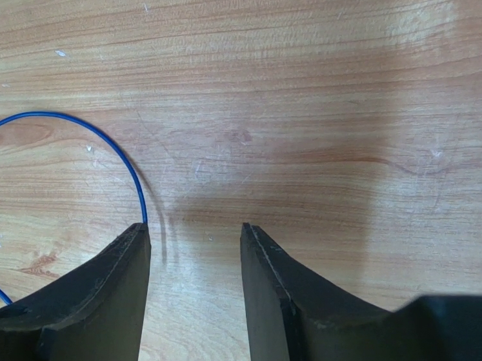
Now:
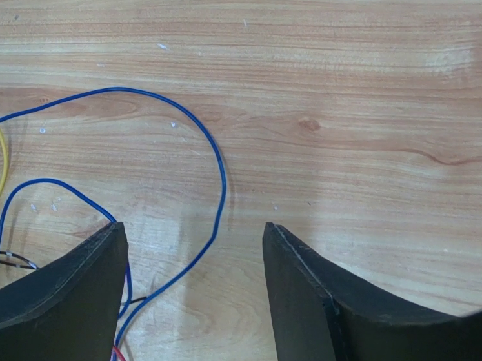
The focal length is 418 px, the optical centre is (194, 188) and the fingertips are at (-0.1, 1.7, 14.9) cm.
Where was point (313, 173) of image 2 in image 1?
[249, 195]
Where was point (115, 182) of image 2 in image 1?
[46, 216]
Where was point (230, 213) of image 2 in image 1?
[163, 246]
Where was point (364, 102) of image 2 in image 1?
[305, 98]
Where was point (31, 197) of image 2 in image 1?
out of view
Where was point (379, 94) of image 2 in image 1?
[324, 85]
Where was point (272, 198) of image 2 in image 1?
[205, 227]
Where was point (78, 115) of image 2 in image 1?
out of view
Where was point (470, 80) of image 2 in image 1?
[453, 49]
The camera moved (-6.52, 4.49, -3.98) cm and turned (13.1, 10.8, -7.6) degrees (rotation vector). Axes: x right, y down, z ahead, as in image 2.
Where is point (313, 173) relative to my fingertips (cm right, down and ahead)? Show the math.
In image 1: (249, 195)
Lens distortion: small
Corrected for the turn = (249, 195) rotated by (-13.1, -10.8, 7.6) degrees = (162, 294)
Shift in x = 162 - 313 = -151 px
Pixels from centre = 162 - 194 = -32 px
Depth = (focal length · move right - pixels from centre · move ahead) / shift = (418 · (-6.52) - (-32) · (-3.98)) / (-151) = (-2725.36 - 127.36) / (-151) = -2852.72 / (-151) = 18.9 cm
Right of the camera = (x - centre x) · depth / focal length = (313 - 194) · 18.9 / 418 = 5.4 cm
Down from the camera = (y - centre y) · depth / focal length = (173 - 188) · 18.9 / 418 = -0.7 cm
From the fingertips = (right, down, depth) - fingertips = (5.4, -0.7, 18.9) - (-0.1, 1.7, 14.9) = (5.5, -2.4, 4.0) cm
Between the fingers? no
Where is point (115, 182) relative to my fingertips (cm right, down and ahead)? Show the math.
In image 1: (46, 216)
Lens distortion: small
Corrected for the turn = (46, 216) rotated by (-13.1, -10.8, 7.6) degrees = (-68, 294)
Shift in x = -68 - 115 = -183 px
Pixels from centre = -68 - 194 = -262 px
Depth = (focal length · move right - pixels from centre · move ahead) / shift = (418 · (-6.52) - (-262) · (-3.98)) / (-183) = (-2725.36 - 1042.76) / (-183) = -3768.12 / (-183) = 20.6 cm
Right of the camera = (x - centre x) · depth / focal length = (115 - 194) · 20.6 / 418 = -3.9 cm
Down from the camera = (y - centre y) · depth / focal length = (182 - 188) · 20.6 / 418 = -0.3 cm
From the fingertips = (right, down, depth) - fingertips = (-3.9, -0.3, 20.6) - (-0.1, 1.7, 14.9) = (-3.8, -2.0, 5.7) cm
Between the fingers? no
